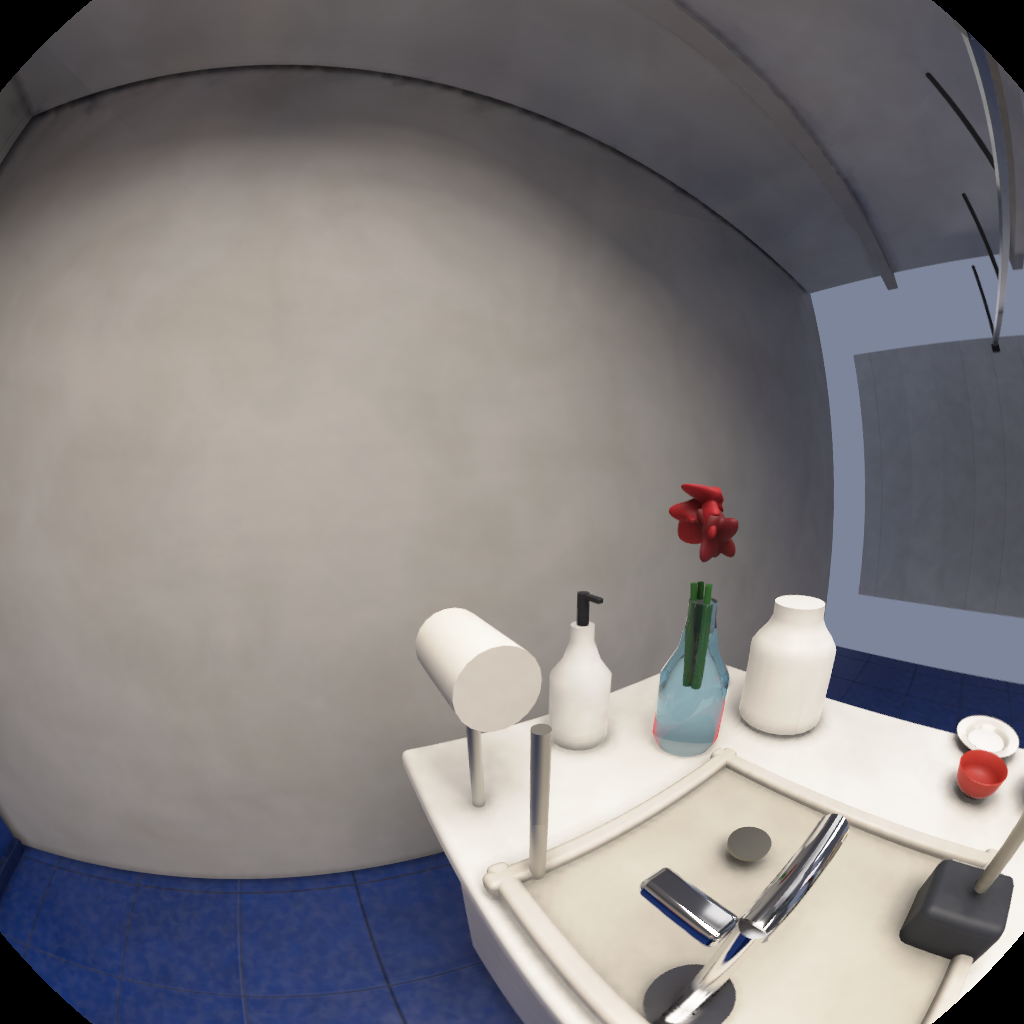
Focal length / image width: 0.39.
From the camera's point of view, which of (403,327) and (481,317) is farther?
(481,317)

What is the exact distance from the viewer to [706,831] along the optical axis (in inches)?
14.77

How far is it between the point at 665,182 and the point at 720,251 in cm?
51.4

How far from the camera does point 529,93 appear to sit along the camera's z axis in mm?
1026

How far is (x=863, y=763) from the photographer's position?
0.41 m

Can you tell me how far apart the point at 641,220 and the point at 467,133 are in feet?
2.89

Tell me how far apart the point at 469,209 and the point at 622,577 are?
1422 millimetres

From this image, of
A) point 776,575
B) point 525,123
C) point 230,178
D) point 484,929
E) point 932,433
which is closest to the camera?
point 484,929

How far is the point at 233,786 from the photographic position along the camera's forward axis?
2.623ft

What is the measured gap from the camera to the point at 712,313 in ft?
5.50

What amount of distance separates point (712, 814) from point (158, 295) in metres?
1.65

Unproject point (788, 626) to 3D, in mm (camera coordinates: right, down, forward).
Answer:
(520, 215, 605)

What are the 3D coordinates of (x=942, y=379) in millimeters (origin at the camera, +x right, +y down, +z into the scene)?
(5119, -1575, 2540)

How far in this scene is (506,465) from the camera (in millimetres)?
1183

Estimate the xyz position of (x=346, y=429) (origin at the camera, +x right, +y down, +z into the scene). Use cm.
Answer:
(-43.2, -21.5, 96.6)

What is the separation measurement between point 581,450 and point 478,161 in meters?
1.18

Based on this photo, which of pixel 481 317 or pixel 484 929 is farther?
pixel 481 317

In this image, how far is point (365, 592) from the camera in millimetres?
1006

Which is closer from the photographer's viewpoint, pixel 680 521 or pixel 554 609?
pixel 680 521

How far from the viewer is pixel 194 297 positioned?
0.73 metres

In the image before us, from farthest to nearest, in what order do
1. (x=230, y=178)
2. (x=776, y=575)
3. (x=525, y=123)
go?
(x=776, y=575) → (x=525, y=123) → (x=230, y=178)

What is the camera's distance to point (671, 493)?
152.6cm

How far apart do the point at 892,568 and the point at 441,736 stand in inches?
216.36
